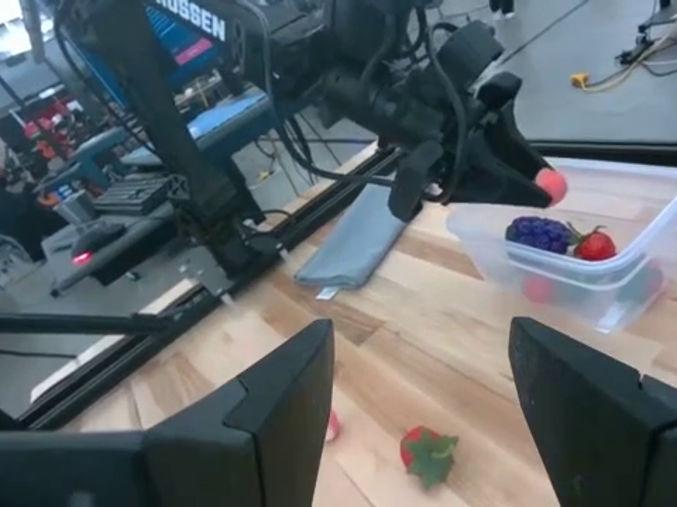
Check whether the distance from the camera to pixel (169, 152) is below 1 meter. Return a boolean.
true
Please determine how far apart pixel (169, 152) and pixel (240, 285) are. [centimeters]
Around 20.9 centimeters, point to point.
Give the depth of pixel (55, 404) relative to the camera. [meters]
Pixel (55, 404) sits about 0.654 meters away.
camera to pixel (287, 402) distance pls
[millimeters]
Around 70 millimeters.
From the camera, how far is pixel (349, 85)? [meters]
Close to 0.380 meters.
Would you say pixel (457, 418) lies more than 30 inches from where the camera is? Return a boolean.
false
